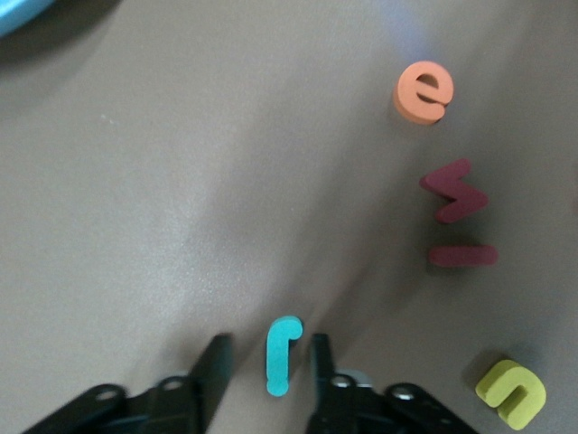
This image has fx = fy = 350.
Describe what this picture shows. A black two-fingered gripper is over a grey surface with a light blue hooked piece between its fingers, an orange letter e, a dark red zigzag and bar, a yellow arched piece, and part of a blue object in the corner.
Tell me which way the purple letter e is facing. The letter e is orange rather than purple, and it looks upright.
Q: distance between the spot at (281,213) and the dark red bar located at (463,255)? around 3.3 inches
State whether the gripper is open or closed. The gripper is open, with a gap between its two black fingers.
The spot at (270,221) to the spot at (264,106), how far? around 2.1 inches
I'd like the distance from the camera to the dark red bar located at (463,255). around 6.2 inches
Can you tell how far the spot at (264,106) is from the camera? around 6.3 inches
